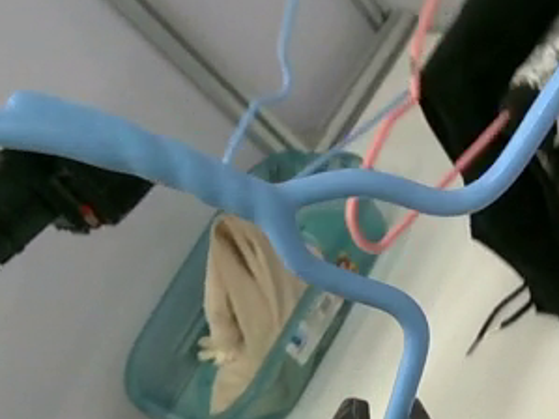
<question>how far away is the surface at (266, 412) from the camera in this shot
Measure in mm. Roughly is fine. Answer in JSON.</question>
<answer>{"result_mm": 770}</answer>
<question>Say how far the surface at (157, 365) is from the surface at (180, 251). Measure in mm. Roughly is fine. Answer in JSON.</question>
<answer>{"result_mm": 150}</answer>
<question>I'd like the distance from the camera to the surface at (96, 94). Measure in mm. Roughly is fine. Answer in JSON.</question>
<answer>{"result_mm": 907}</answer>
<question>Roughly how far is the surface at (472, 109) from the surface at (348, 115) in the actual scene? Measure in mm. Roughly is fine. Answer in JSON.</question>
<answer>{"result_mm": 587}</answer>
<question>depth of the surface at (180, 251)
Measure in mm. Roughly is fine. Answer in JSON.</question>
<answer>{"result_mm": 992}</answer>
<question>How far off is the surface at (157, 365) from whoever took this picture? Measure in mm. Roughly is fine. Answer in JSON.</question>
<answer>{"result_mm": 952}</answer>
